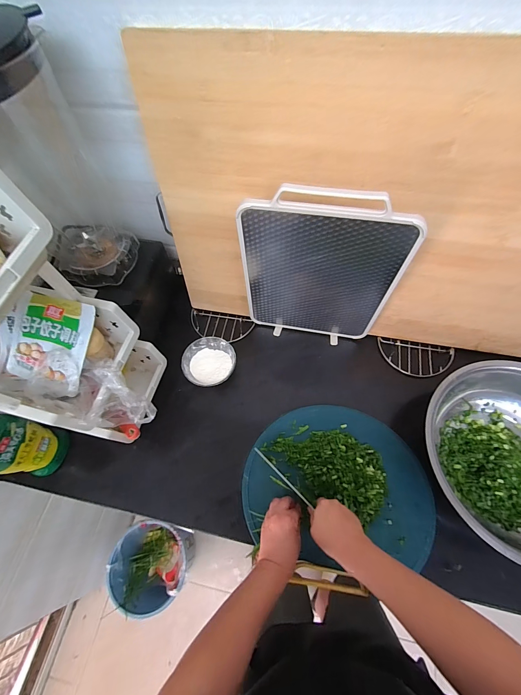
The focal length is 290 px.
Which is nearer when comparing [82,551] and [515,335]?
[515,335]

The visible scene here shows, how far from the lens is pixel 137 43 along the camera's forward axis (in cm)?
37.4

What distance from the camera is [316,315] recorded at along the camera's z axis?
2.185ft

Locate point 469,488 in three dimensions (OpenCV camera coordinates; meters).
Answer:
(0.403, 0.272, 0.551)

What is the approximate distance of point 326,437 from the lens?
598mm

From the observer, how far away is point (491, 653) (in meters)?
0.267

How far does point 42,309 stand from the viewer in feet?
1.518

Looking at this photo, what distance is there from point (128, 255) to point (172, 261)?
0.141 m

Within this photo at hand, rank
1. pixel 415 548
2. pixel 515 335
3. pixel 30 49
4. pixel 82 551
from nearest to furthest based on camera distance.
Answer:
pixel 30 49 < pixel 415 548 < pixel 515 335 < pixel 82 551

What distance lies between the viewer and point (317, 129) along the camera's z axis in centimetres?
41.2

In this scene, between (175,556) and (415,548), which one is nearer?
(415,548)

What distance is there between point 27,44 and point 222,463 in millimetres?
696

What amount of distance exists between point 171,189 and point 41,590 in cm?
107.7

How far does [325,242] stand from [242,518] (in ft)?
1.725

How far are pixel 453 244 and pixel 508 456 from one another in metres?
0.411

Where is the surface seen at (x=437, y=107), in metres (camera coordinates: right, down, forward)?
(0.228, -0.309, 0.367)

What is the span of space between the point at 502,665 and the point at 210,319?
2.337 ft

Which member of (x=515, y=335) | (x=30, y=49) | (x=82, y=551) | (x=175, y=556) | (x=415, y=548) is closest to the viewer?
(x=30, y=49)

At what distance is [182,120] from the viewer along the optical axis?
435 millimetres

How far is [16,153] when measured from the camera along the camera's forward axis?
1.675ft

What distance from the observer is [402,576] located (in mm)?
354

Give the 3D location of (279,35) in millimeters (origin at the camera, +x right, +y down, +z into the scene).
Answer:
(24, -380, 347)

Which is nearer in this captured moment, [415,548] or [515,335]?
[415,548]
